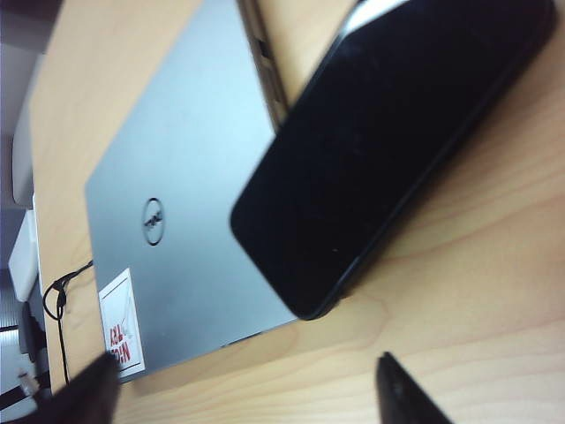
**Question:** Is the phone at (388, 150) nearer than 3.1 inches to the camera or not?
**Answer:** no

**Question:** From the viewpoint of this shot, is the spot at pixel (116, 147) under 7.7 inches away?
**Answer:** no

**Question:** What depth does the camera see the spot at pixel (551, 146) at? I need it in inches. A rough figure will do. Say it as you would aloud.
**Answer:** six inches

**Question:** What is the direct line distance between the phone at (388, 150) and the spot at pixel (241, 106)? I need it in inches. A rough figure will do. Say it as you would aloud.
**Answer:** four inches

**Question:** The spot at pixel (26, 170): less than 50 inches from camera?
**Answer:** no

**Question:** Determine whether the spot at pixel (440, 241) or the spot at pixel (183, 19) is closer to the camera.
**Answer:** the spot at pixel (440, 241)

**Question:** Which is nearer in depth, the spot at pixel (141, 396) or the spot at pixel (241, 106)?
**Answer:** the spot at pixel (241, 106)

